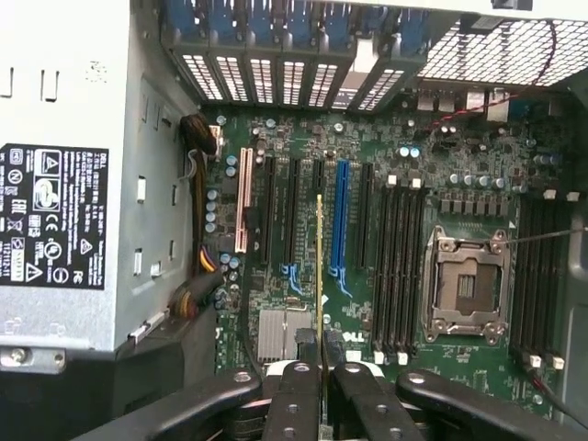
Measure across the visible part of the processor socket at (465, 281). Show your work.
Real size ~ 8.2 cm
Edge pixels: (463, 335), (468, 240)
Size in the image = sqrt((468 - 463)**2 + (335 - 240)**2) = 95 px
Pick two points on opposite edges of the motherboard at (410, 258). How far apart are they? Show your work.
Real size ~ 30.4 cm
Edge pixels: (208, 246), (560, 267)
Size in the image = sqrt((560 - 208)**2 + (267 - 246)**2) = 353 px
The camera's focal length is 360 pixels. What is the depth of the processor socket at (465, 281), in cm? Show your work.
Depth = focal length * real size / size in the image = 360 * 8.2 / 95 = 31.1 cm
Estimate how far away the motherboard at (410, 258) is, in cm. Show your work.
Depth = focal length * real size / size in the image = 360 * 30.4 / 353 = 31.0 cm
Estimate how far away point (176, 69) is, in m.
0.233
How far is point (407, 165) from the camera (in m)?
0.311
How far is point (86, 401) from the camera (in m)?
0.163
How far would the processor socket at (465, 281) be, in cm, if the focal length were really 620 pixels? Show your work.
Depth = focal length * real size / size in the image = 620 * 8.2 / 95 = 53.5 cm
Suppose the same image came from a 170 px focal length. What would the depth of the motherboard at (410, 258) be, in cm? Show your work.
Depth = focal length * real size / size in the image = 170 * 30.4 / 353 = 14.6 cm
